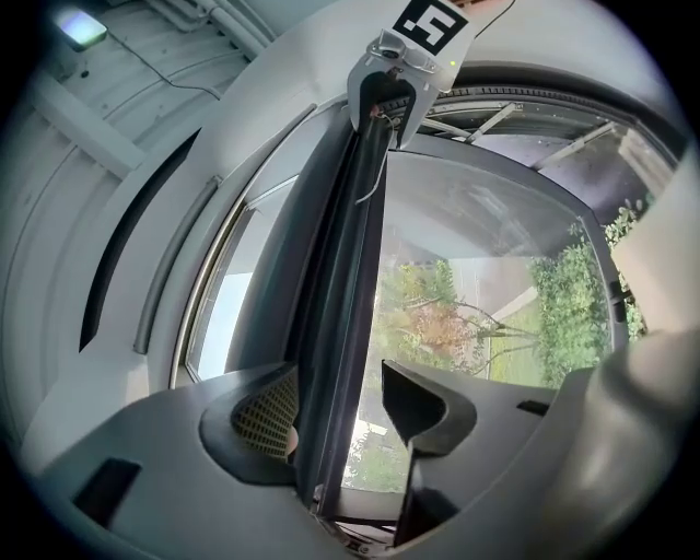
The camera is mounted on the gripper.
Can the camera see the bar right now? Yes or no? Yes
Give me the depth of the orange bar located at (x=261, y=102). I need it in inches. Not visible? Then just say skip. skip
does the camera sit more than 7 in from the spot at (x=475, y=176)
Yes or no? Yes
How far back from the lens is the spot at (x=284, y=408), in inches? 3.5
